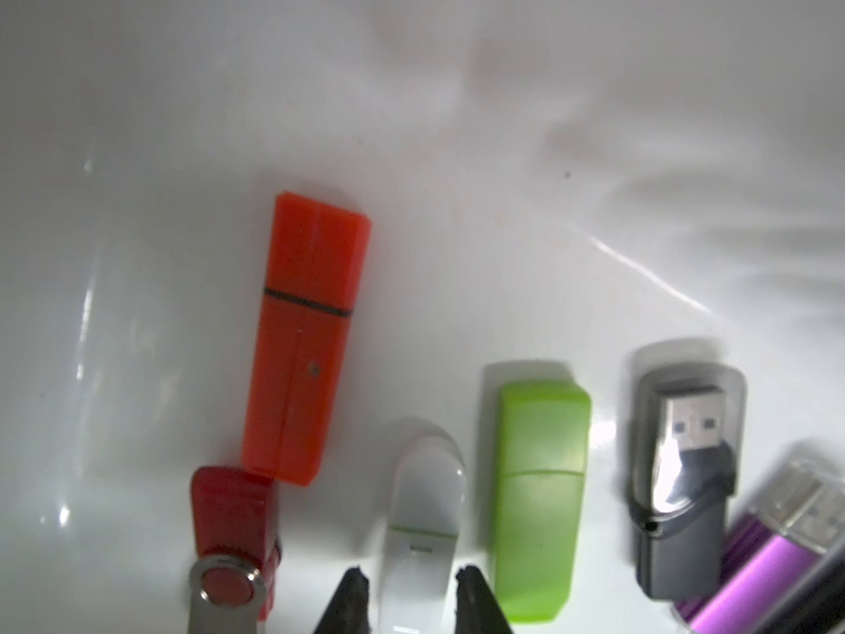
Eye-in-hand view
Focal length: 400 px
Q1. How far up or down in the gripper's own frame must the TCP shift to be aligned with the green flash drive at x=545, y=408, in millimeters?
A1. In the gripper's own frame, the vertical correction needed to align with the green flash drive at x=545, y=408 is 42 mm up.

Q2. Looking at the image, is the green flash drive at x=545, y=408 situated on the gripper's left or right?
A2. Right, I think.

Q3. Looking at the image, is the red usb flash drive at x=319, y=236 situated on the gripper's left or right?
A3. Left, I think.

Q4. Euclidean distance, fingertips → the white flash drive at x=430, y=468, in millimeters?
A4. Around 28 mm to the white flash drive at x=430, y=468.

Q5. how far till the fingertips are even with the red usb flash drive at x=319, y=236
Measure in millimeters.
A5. Something like 12 mm.

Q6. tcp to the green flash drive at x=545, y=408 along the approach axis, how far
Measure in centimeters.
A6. 0.7 cm in the pointing direction.

